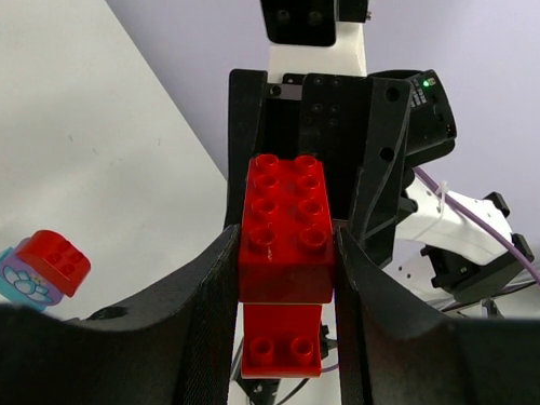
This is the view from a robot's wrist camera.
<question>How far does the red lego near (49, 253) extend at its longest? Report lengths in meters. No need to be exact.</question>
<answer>Roughly 0.06 m.</answer>
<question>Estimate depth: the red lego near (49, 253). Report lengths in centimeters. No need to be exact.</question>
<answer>That's 38 cm.</answer>
